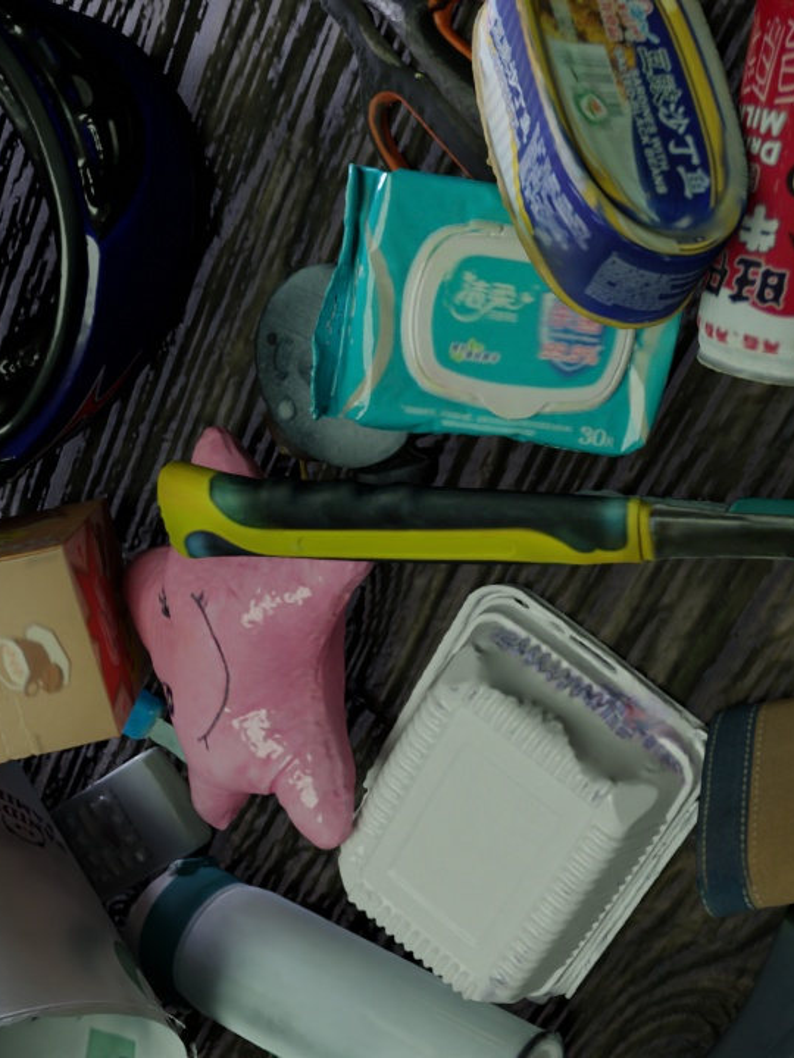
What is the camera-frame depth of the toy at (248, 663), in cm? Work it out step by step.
Edges: (235, 439), (211, 826)
True size parallel to the image plane ≈ 17.6 cm
Size in the image = √((235 − 211)² + (826 − 439)²) = 388 px
Focal length ≈ 1350 px
Depth = focal length × true size ÷ size in the image = 1350 × 17.6 ÷ 388 = 61.2 cm
